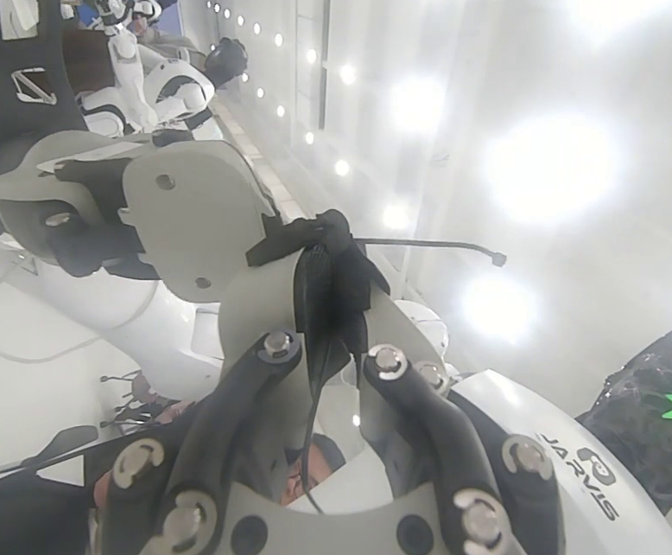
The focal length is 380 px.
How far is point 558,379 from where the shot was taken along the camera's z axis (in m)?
3.59

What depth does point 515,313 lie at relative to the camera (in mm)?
3846

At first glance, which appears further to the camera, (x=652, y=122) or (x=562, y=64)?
(x=562, y=64)

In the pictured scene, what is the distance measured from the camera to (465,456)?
71 mm

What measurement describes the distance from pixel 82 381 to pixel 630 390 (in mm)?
3550

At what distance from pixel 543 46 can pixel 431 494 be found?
386.1 cm

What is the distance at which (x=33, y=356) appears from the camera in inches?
91.74

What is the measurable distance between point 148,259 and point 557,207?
367.7 cm

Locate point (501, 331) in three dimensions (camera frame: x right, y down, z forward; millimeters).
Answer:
(1749, 554, 4049)

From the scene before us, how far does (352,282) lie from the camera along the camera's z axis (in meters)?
0.12

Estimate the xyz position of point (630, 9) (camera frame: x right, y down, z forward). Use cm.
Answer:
(194.5, -177.8, 242.7)

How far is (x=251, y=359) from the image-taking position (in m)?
0.09

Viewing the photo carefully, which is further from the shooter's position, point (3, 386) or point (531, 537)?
point (3, 386)

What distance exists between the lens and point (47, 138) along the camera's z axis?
0.17 m

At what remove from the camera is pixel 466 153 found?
3.94 m

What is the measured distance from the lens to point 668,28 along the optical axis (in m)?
2.27

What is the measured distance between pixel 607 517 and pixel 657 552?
47mm

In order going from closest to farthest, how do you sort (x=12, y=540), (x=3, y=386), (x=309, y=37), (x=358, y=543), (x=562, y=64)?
(x=358, y=543) → (x=12, y=540) → (x=3, y=386) → (x=562, y=64) → (x=309, y=37)

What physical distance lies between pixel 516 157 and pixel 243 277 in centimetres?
390.8

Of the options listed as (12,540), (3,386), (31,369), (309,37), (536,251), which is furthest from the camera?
(309,37)

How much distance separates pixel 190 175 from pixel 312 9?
6.74 meters

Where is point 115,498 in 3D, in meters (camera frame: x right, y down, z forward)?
(-0.038, 0.038, 0.069)

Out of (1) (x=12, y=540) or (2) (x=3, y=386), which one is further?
(2) (x=3, y=386)
